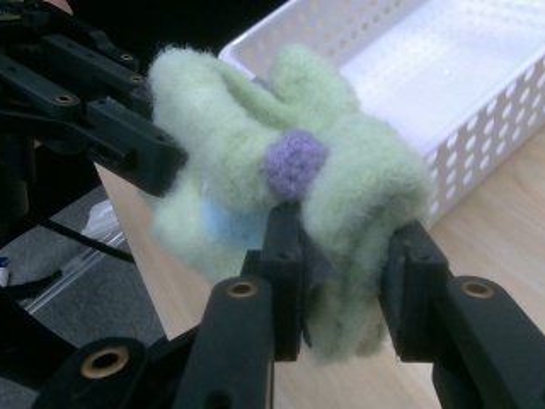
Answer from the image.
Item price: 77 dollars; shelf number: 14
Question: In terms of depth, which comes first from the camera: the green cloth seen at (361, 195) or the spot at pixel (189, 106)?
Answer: the green cloth seen at (361, 195)

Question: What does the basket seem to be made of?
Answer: It seems to be made of white plastic.

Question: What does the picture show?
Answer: Black robot grippers hold a fuzzy pale green item with a purple ball on it, above a light wooden surface near a white basket.

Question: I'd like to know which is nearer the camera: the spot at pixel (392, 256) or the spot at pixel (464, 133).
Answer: the spot at pixel (392, 256)

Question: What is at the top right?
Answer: A white perforated basket

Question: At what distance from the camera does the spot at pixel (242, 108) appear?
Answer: 0.112 meters

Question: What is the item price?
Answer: 77 dollars

